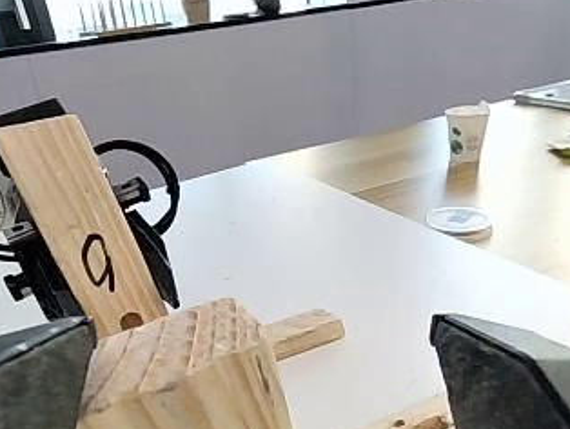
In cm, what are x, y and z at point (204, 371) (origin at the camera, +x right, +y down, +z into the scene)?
(-1.6, 3.1, 10.4)

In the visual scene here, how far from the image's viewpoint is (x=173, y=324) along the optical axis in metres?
0.128

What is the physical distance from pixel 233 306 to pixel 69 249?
0.123 meters

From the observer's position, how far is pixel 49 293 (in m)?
0.278

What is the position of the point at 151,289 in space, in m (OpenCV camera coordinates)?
(-0.063, 0.035, 0.254)

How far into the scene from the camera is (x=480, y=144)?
0.979m

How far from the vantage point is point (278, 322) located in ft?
1.686

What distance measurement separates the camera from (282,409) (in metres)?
0.120

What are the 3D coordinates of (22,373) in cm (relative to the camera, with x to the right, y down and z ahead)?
(-3.5, 2.1, 7.0)

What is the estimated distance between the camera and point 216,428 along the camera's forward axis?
0.359 feet

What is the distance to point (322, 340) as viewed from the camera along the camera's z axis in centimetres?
49.5

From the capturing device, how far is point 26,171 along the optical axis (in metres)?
0.233

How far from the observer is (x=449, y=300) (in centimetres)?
53.7
